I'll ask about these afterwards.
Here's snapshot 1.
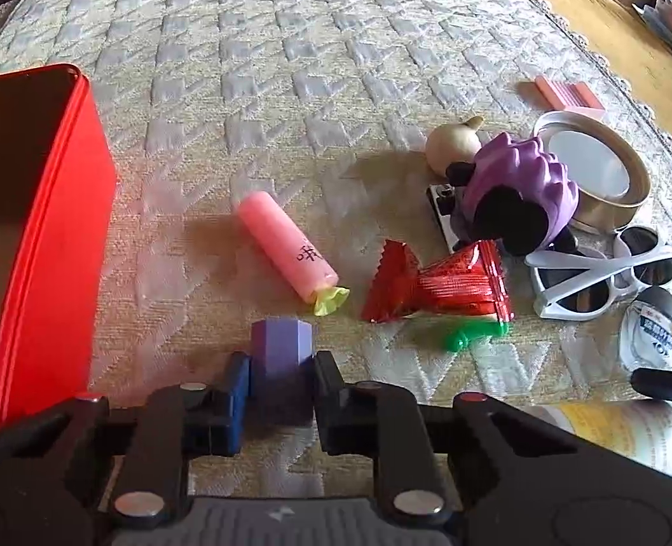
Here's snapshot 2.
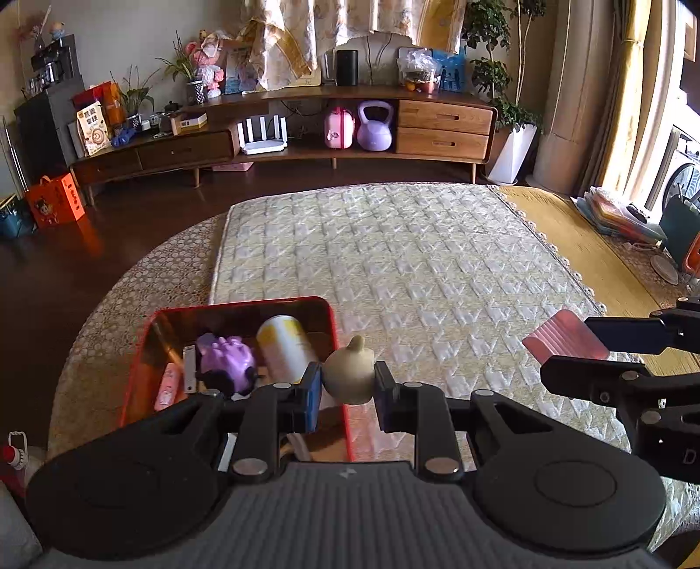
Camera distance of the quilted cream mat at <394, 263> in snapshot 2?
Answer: 433 millimeters
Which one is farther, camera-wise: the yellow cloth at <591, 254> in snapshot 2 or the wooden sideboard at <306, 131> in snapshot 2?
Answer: the wooden sideboard
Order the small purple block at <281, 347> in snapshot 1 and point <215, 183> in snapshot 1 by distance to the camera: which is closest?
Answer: the small purple block at <281, 347> in snapshot 1
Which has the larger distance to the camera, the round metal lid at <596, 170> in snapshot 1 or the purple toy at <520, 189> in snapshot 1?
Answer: the round metal lid
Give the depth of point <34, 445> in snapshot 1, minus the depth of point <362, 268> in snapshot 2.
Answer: -354 millimeters
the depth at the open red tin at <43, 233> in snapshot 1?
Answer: 126 millimeters
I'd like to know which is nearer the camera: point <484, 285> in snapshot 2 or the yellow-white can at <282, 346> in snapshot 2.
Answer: the yellow-white can at <282, 346> in snapshot 2
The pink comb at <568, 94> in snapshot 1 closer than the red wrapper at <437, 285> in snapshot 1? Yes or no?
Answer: no
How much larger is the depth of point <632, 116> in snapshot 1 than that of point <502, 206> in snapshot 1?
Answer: 120 millimeters
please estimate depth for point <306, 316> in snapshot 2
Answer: 312 millimeters
